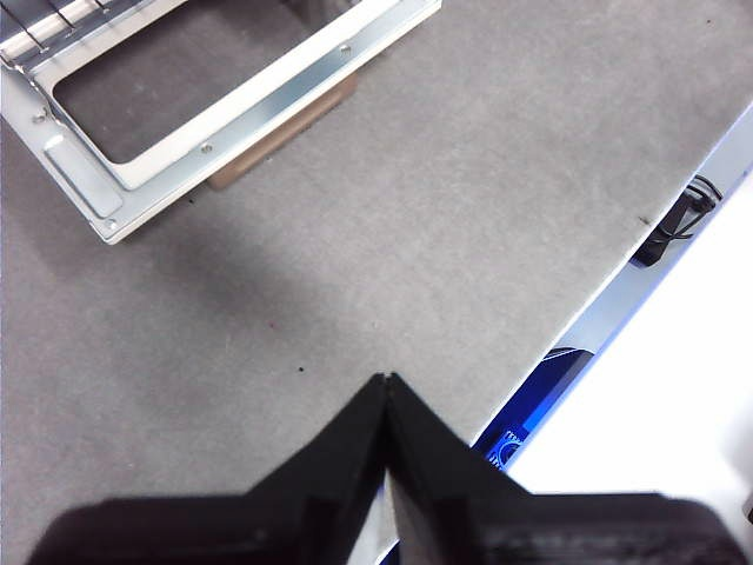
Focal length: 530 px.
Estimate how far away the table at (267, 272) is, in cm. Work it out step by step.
Real span ≈ 51.9 cm
Opposite edges: (8, 344), (706, 151)
Span in the image = √((706 - 8)² + (344 - 151)²) = 724 px
Depth = focal length × real span / span in the image = 530 × 51.9 / 724 = 38.0 cm
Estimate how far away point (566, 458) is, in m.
0.342
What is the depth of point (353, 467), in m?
0.086
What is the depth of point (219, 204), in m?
0.388
